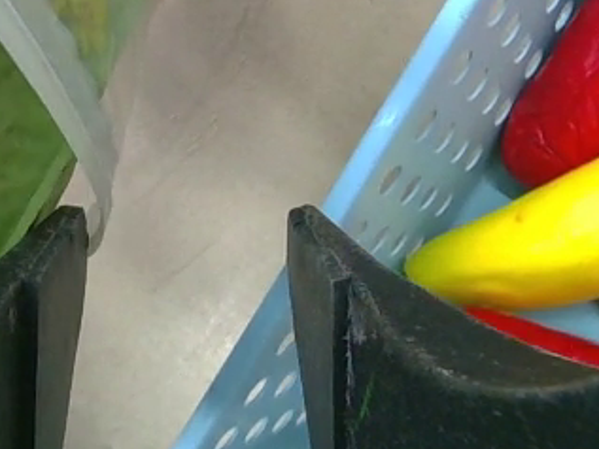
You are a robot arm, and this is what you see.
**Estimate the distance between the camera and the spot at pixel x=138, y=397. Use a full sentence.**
The estimated depth of the spot at pixel x=138, y=397 from the camera is 27.7 centimeters.

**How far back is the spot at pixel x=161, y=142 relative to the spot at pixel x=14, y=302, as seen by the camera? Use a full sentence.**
Relative to the camera, the spot at pixel x=161, y=142 is deeper than the spot at pixel x=14, y=302 by 18.5 centimeters.

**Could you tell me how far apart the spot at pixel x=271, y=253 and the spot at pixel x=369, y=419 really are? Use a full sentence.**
A string stretched from the spot at pixel x=271, y=253 to the spot at pixel x=369, y=419 would measure 17.5 centimeters.

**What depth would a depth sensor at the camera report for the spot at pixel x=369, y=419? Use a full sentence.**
The spot at pixel x=369, y=419 sits 8.6 centimeters from the camera.

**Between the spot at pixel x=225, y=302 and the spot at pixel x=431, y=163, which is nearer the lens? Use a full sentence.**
Between the spot at pixel x=431, y=163 and the spot at pixel x=225, y=302, the one that comes first in depth is the spot at pixel x=431, y=163.

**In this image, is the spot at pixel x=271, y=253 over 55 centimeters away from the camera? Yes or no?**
No.

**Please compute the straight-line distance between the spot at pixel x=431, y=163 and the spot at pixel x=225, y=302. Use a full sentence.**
The spot at pixel x=431, y=163 and the spot at pixel x=225, y=302 are 10.5 centimeters apart.

